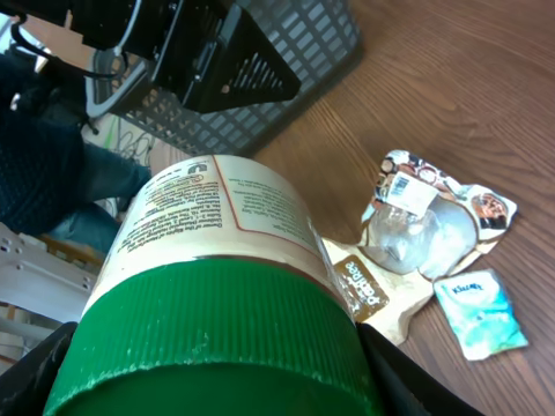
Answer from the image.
the white label near <411, 194> how wide Answer: 4.8 centimetres
Width across the small teal packet, please. Answer: About 5.5 centimetres across.
From where the camera stands, is the small teal packet or the grey basket closer? Answer: The small teal packet is nearer.
